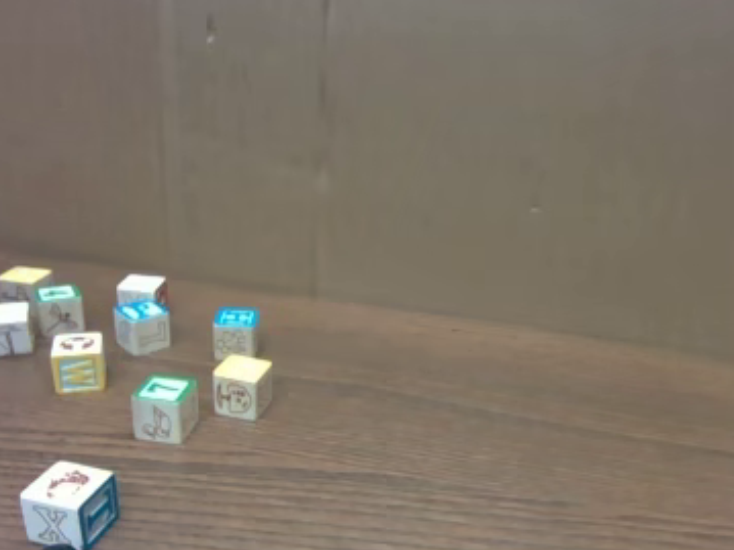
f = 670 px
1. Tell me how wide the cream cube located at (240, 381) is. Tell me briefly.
1.5in, roughly.
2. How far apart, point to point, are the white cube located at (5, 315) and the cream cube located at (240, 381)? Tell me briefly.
7.5in
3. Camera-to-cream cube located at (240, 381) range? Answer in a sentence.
The depth is 17.0in.
